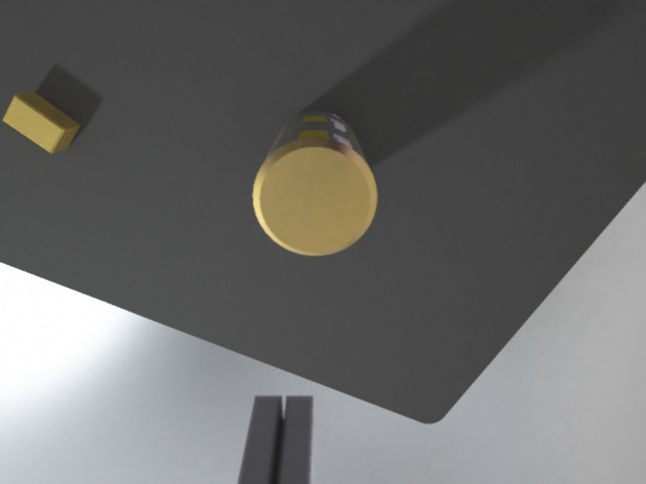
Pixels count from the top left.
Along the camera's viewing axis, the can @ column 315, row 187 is 8.2 inches out.
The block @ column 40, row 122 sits 11.4 inches from the camera.
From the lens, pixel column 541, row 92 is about 12.0 inches away.
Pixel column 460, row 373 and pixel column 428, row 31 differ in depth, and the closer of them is pixel column 428, row 31.
